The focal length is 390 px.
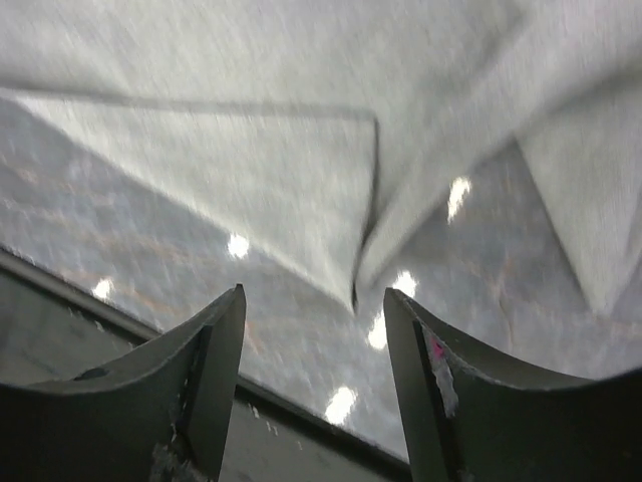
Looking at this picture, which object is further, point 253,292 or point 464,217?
point 253,292

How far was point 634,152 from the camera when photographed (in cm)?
18.4

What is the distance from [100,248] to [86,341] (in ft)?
0.269

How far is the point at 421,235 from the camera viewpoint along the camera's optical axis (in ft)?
0.718

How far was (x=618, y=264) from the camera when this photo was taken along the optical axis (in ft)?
0.656

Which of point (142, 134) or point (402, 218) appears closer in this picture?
point (402, 218)

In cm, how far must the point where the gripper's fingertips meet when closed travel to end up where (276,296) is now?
10.6

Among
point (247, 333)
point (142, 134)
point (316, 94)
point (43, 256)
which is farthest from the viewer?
point (43, 256)

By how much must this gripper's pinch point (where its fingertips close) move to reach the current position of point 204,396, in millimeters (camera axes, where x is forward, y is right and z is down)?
(-55, -26, 16)

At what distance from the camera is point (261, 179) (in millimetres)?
231

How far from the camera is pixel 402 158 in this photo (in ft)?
0.686

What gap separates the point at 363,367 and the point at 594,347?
131mm

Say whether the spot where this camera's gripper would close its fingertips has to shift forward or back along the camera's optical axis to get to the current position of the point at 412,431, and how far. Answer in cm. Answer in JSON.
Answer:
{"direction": "back", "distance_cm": 4.2}

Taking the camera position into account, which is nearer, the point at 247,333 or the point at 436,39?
the point at 436,39

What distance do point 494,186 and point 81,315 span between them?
298 mm

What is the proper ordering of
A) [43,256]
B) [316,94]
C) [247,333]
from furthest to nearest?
[43,256], [247,333], [316,94]

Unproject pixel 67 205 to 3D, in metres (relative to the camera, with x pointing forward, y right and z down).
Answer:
(0.269, -0.174, -0.025)

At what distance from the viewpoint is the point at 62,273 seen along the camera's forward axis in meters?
0.287

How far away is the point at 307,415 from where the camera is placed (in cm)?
27.3

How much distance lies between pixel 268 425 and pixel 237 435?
29 mm

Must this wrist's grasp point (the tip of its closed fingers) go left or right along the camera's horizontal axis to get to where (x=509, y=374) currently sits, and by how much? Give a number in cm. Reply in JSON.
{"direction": "right", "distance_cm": 3.6}

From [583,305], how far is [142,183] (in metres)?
0.269

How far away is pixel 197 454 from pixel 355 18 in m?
0.197

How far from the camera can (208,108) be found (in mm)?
225

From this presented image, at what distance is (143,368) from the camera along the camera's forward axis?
0.253 ft

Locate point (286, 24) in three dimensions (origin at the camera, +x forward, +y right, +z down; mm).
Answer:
(202, -17, -113)

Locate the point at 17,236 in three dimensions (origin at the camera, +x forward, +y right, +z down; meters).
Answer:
(0.287, -0.223, -0.004)
